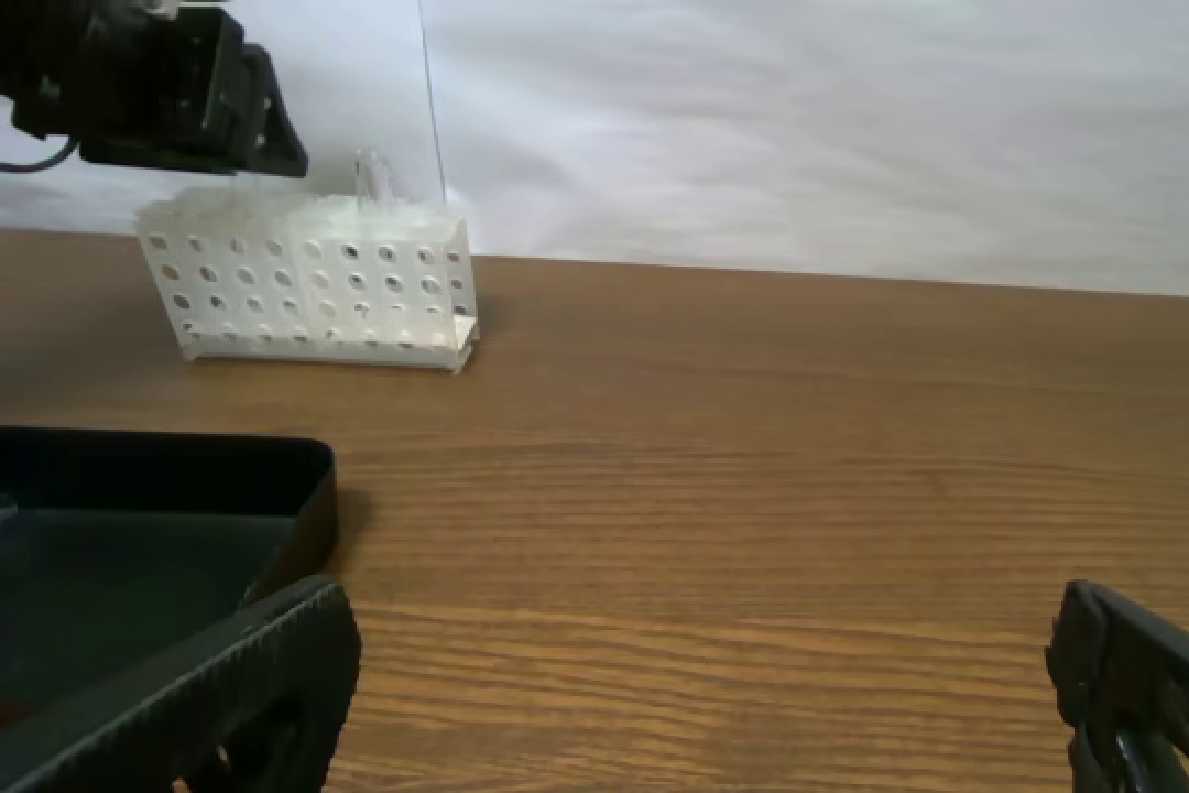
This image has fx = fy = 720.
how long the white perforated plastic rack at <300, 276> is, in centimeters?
Around 18.7 cm.

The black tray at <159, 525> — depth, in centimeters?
Around 33.4 cm.

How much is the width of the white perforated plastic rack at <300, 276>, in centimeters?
Around 10.2 cm.

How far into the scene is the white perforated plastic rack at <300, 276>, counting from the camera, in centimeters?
Around 43.2 cm.

